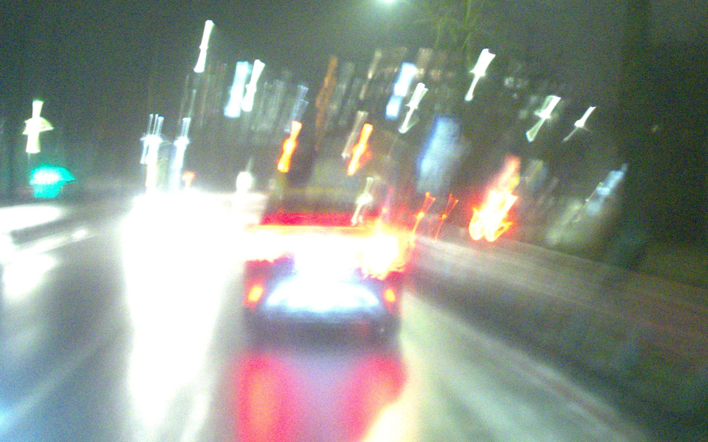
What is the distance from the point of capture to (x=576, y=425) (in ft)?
30.9

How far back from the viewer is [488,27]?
2661 centimetres

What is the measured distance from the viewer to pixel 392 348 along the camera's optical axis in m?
13.6

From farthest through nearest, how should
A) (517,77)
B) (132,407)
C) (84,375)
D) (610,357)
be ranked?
(517,77)
(610,357)
(84,375)
(132,407)

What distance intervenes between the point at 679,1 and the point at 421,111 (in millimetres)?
23736

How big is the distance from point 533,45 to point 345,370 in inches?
578

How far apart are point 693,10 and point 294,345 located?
17.9 ft

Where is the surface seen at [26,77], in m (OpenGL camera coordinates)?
(-9.09, 3.94, -37.73)

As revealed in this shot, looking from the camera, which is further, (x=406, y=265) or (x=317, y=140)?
(x=317, y=140)

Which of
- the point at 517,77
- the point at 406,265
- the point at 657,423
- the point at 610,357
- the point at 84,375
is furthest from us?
the point at 517,77

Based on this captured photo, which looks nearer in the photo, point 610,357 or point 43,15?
point 610,357

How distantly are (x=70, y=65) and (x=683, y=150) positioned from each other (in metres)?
17.2

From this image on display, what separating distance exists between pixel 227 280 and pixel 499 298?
7.95 meters

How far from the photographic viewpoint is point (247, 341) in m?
13.4

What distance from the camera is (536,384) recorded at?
11.4 meters

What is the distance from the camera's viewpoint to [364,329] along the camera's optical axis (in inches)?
535

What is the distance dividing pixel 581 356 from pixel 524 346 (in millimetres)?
935

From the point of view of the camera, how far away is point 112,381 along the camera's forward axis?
1098cm

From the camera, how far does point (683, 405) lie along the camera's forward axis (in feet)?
32.9

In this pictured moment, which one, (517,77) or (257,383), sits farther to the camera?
(517,77)

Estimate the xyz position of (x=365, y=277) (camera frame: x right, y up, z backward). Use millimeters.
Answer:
(110, -565, -13613)

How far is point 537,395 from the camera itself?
10.9m

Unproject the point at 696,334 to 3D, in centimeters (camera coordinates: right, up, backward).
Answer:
(235, -77, -935)
